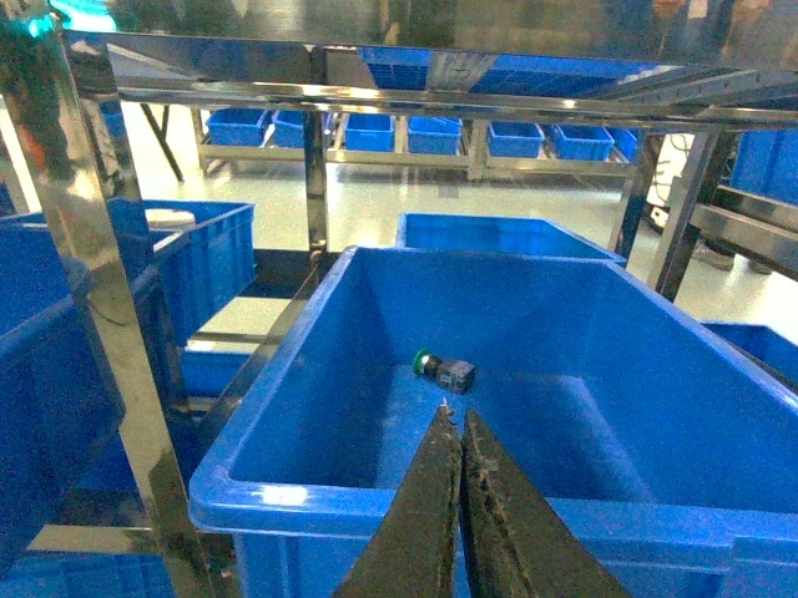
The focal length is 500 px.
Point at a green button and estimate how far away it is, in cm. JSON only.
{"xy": [445, 369], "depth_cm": 64.4}
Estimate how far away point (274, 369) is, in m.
0.33
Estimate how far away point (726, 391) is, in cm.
38.3
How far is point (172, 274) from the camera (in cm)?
66.5
